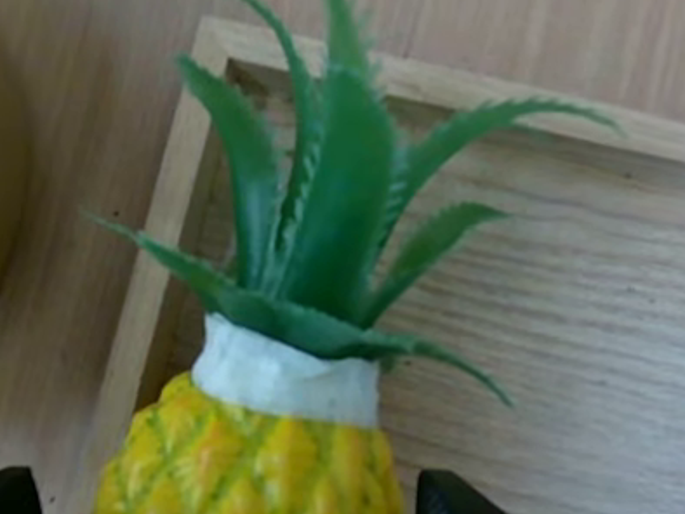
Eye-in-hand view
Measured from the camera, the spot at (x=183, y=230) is 144 mm away.
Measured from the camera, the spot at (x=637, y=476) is 147 mm away.
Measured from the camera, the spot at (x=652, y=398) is 149 mm away.
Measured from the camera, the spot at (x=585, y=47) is 168 mm away.
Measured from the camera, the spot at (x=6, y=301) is 166 mm away.
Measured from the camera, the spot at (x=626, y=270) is 152 mm away.
